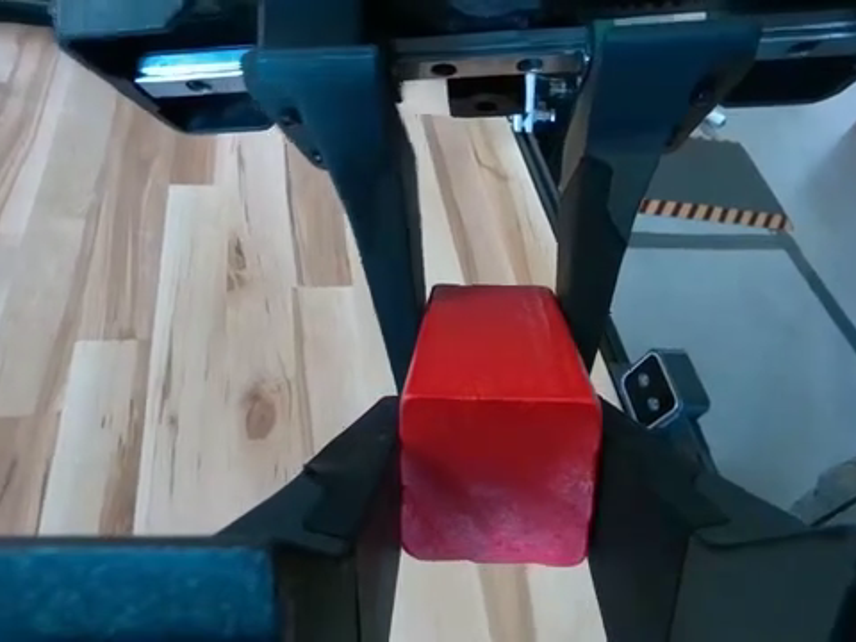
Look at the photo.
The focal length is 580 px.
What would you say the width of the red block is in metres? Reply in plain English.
Somewhere near 0.030 metres.
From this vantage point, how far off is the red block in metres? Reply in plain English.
The red block sits about 0.087 metres away.
